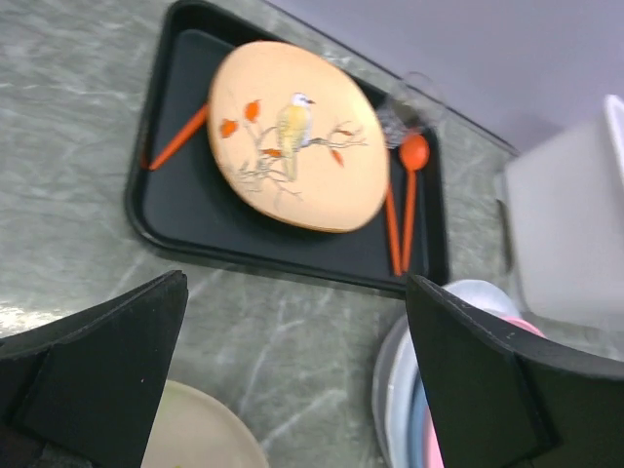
Along the camera's viewing axis, point (286, 248) is 0.351 m out.
Measured from the camera, the farther of point (404, 403) and point (369, 247) is point (369, 247).
Point (270, 302) lies at roughly 0.330 m from the camera.
